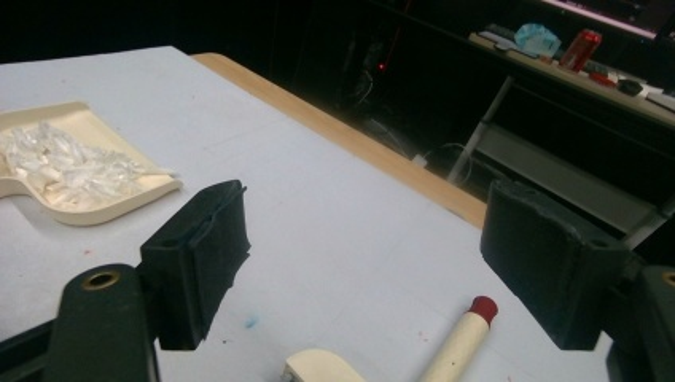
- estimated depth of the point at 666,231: 1.3 m
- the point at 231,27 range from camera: 1.3 m
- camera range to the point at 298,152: 0.4 m
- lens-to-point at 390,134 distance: 2.0 m
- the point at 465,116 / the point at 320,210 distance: 1.5 m
